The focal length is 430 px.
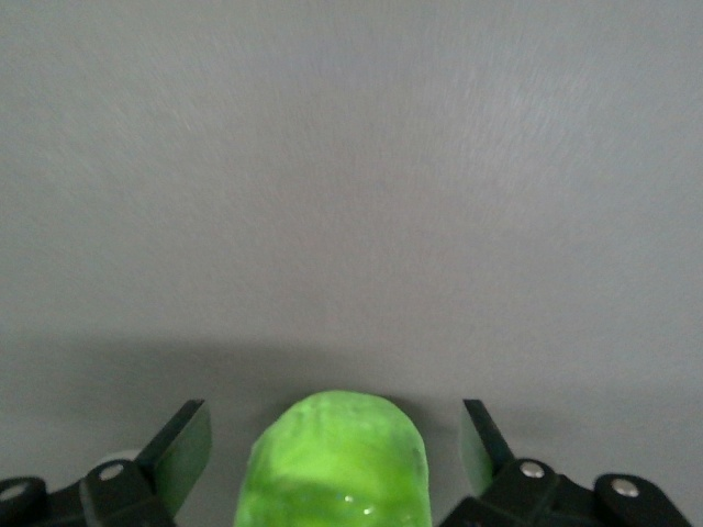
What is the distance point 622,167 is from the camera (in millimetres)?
182

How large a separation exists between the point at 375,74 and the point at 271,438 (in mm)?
152

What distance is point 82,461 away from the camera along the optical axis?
19.0 centimetres

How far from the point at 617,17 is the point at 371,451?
203mm

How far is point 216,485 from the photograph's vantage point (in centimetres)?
18.9

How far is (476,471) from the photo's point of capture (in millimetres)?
126

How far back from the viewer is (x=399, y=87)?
7.19 inches

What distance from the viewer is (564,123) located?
0.182 metres

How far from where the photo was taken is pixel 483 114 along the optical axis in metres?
0.182

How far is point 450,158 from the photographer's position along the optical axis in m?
0.183

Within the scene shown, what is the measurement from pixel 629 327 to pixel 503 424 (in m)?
0.070

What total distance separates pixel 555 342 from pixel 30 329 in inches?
9.17

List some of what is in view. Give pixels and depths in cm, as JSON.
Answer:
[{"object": "apple", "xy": [335, 462], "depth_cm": 13.0}]

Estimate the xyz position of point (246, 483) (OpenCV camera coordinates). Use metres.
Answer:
(-0.036, 0.073, 0.142)

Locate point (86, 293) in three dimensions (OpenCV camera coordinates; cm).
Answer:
(-11.9, 1.3, 18.7)
